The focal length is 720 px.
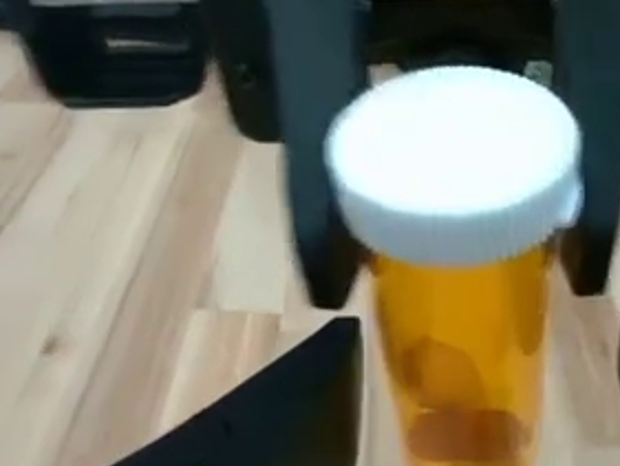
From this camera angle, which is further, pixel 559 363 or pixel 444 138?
pixel 559 363

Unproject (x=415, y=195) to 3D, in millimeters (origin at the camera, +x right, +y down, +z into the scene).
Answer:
(11, -4, 70)

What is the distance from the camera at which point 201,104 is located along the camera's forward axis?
53.6 centimetres

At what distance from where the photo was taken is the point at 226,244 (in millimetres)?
413

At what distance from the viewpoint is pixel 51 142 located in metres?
0.491

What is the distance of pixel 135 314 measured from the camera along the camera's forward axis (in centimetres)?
37.2

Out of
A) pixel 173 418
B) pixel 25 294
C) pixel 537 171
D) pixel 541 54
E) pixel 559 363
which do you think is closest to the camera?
pixel 537 171

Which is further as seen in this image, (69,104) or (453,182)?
(69,104)

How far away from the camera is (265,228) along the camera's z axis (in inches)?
16.70

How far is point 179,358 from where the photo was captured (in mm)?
350

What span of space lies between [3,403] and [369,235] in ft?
0.977

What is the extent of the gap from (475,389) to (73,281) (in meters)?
0.332

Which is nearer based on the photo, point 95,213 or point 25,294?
point 25,294

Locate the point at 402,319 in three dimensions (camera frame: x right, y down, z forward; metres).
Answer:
(0.011, 0.010, 0.084)

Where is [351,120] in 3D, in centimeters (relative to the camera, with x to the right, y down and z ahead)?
(0.5, -1.3, 8.3)

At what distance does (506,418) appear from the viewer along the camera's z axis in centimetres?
9.3

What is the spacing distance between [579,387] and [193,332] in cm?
19.0

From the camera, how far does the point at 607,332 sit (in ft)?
1.183

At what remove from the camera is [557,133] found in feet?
0.236

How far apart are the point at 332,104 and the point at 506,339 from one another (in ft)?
0.137

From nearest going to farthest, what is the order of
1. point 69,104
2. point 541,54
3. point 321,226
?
1. point 321,226
2. point 541,54
3. point 69,104

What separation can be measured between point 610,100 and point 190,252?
329 mm
